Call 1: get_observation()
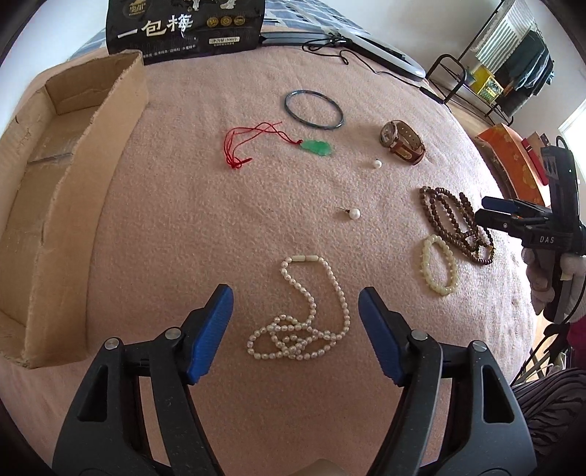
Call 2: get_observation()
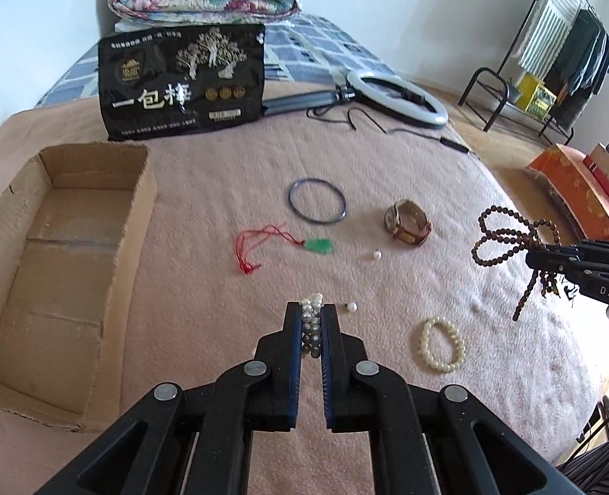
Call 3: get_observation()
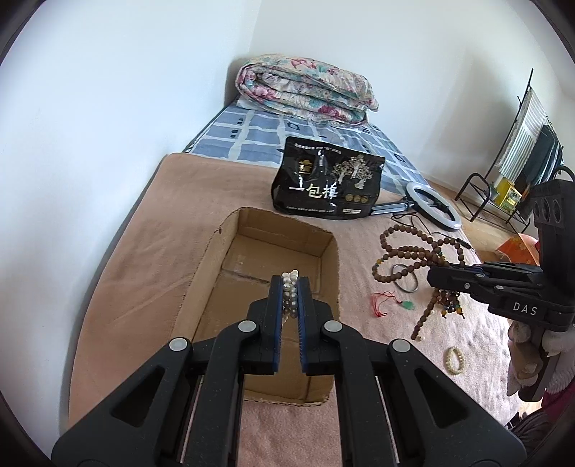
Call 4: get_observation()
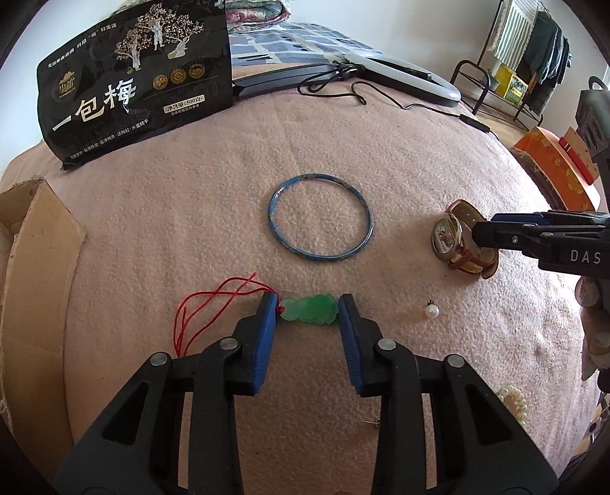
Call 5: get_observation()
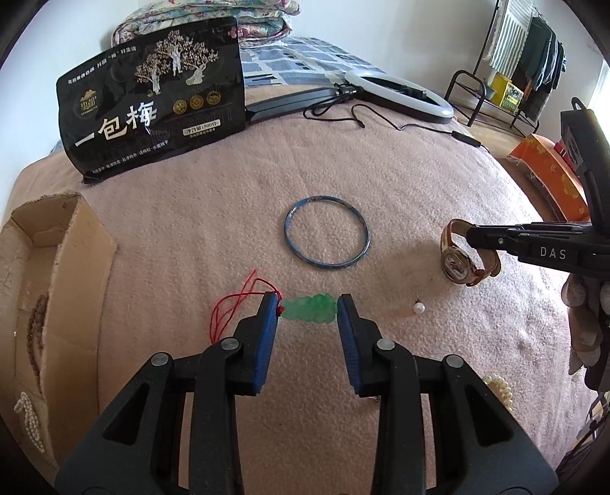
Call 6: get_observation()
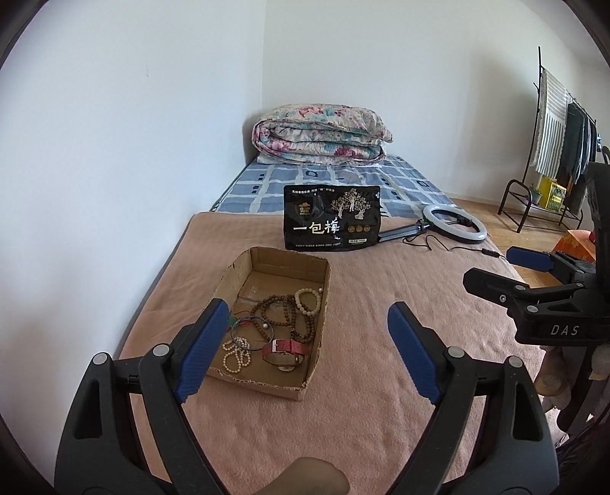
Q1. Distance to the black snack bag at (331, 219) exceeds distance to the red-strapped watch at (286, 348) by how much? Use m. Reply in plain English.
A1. Something like 0.270 m.

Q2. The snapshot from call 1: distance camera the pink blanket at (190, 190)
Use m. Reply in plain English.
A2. It's about 0.152 m away.

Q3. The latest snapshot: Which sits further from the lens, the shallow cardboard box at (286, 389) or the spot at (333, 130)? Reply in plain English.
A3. The spot at (333, 130).

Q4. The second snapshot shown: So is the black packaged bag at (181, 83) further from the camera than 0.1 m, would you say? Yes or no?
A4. yes

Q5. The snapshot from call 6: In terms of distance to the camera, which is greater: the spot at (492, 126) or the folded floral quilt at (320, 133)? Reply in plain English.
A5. My answer is the spot at (492, 126).

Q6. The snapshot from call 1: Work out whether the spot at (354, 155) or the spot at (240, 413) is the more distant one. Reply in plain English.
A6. the spot at (354, 155)

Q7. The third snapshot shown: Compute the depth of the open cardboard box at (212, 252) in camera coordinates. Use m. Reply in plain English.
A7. Roughly 0.287 m from the viewpoint.

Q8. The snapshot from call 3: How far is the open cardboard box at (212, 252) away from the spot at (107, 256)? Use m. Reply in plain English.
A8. About 0.204 m.

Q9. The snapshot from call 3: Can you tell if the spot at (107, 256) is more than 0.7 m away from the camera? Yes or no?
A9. no

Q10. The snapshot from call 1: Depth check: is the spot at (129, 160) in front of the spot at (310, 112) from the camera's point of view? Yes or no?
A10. yes

